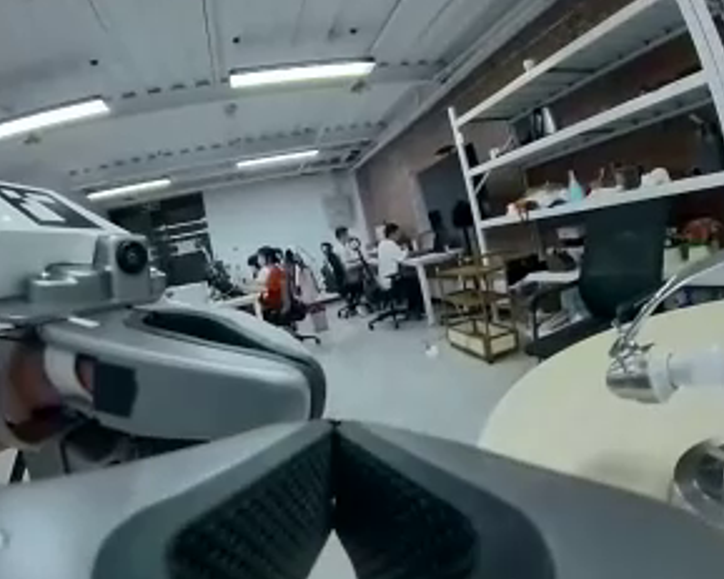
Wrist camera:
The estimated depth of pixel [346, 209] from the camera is 4.7 metres.
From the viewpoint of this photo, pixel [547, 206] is 2.2 metres away.
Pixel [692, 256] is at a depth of 1.5 metres.
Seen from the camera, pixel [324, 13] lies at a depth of 2.4 metres.
